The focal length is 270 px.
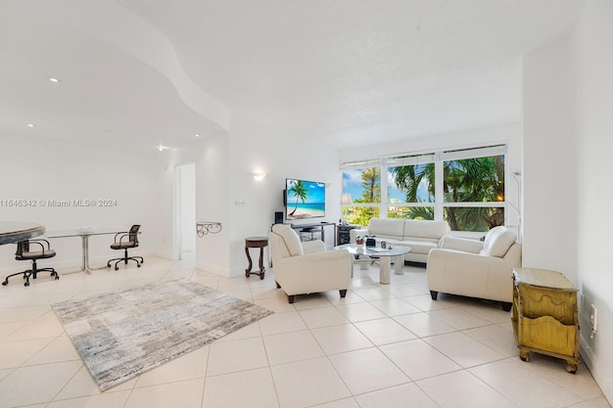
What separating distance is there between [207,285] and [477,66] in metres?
4.46

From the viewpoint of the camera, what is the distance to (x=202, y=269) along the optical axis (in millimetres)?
4935

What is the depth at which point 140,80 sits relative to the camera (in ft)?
8.46

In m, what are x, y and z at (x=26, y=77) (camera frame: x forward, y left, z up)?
(2.48, 2.59, 1.17)

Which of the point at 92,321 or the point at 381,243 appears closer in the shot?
the point at 92,321

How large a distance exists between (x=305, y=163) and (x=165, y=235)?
3.49 meters

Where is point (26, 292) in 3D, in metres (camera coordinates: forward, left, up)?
(3.80, 3.97, -1.25)

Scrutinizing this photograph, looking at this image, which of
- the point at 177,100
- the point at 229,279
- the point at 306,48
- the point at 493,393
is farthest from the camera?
the point at 229,279

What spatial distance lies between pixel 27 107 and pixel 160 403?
150 inches

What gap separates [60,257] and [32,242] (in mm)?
660

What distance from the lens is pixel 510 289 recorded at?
294 centimetres

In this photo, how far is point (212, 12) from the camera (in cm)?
209

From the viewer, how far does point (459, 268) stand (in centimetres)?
318

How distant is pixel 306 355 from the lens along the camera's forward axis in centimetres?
219

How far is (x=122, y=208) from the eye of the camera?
5.94 m

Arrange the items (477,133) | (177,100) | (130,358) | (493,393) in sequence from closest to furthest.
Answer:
(493,393), (130,358), (177,100), (477,133)

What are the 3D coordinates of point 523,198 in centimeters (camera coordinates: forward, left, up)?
(273, -218, 6)

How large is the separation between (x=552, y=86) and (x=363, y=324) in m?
2.94

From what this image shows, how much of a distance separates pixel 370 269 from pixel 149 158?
18.2ft

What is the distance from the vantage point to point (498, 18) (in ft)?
7.17

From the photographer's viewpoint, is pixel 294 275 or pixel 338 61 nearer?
pixel 338 61

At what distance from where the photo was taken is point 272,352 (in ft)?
7.35

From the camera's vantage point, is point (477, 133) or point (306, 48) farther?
point (477, 133)
